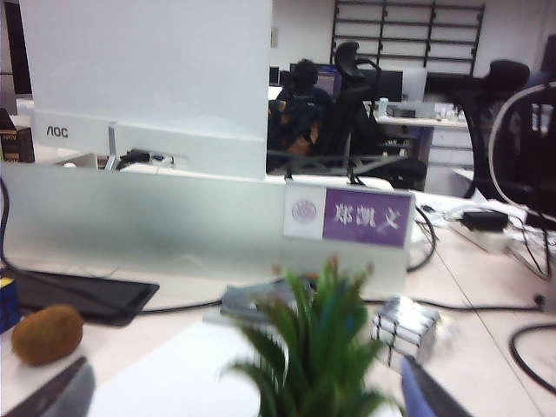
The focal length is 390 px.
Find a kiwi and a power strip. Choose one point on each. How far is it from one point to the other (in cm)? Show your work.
Kiwi: pixel (49, 334), depth ≈ 42.2 cm
Power strip: pixel (495, 242), depth ≈ 78.9 cm
Gap across the image ≈ 67.4 cm
Depth gap = 78.9 - 42.2 = 36.7 cm
Straight-line distance = sqrt(gap across the image^2 + depth gap^2) = sqrt(67.4^2 + 36.7^2) = 76.7 cm
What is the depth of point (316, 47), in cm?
457.6
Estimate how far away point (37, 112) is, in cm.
82.2
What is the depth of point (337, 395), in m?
0.16
